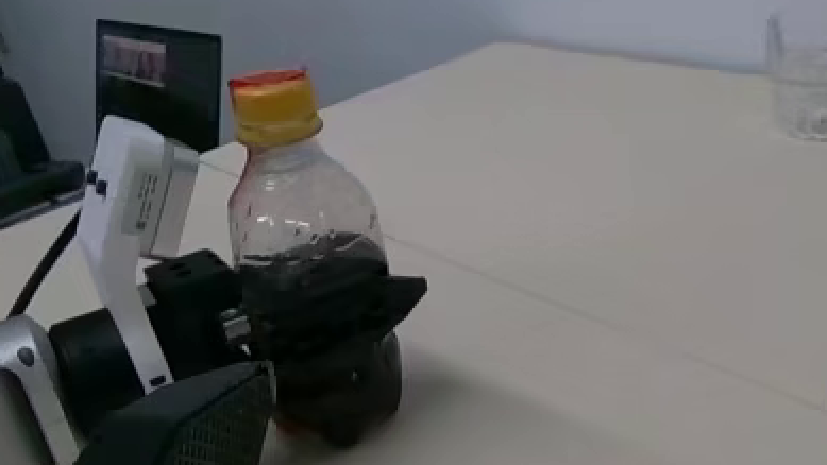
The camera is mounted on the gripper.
<question>If the gripper ignored the item closer to the image's top edge, which of the bottle at pixel (x=302, y=217) or the yellow cap at pixel (x=275, y=100) would it pick?</question>
<answer>the bottle</answer>
<question>After applying np.flipud to the image, which would appear lower, the yellow cap at pixel (x=275, y=100) or the bottle at pixel (x=302, y=217)?</question>
<answer>the yellow cap</answer>
<question>Which way should the camera pan to bring the yellow cap at pixel (x=275, y=100) to the centre of the view, right or left?</question>
<answer>left</answer>
